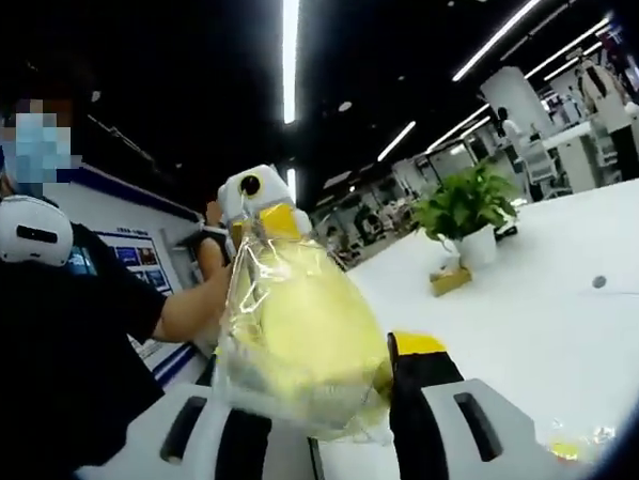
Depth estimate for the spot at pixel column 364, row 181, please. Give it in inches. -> It's about 207.2 inches away.
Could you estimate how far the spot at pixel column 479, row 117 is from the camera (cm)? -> Depth: 366.4 centimeters.
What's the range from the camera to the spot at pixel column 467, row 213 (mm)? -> Roughly 524 millimeters.
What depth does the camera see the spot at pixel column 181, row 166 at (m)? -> Somewhere near 2.702 meters.
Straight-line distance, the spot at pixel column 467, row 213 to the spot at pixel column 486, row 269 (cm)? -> Just about 19.9 centimeters.
